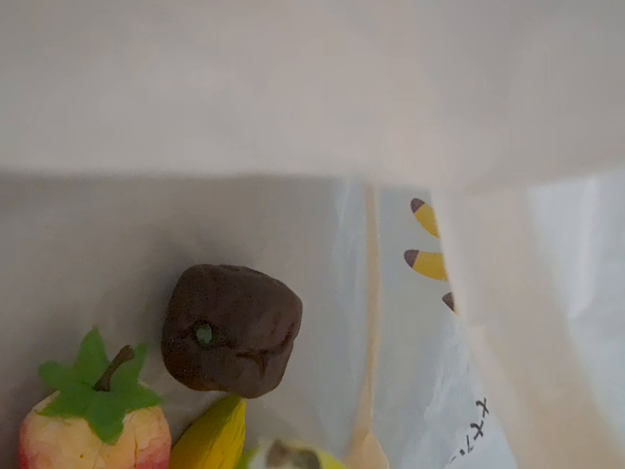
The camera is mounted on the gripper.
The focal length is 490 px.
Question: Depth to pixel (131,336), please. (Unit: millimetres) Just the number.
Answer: 208

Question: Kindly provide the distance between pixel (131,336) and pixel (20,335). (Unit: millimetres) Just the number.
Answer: 46

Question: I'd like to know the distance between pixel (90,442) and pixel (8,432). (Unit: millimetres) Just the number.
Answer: 35

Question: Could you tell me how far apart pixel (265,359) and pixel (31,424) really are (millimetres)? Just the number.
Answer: 87

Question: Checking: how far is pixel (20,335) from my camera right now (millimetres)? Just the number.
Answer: 172

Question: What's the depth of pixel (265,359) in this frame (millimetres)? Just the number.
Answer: 192

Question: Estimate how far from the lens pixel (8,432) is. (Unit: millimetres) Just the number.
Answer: 170

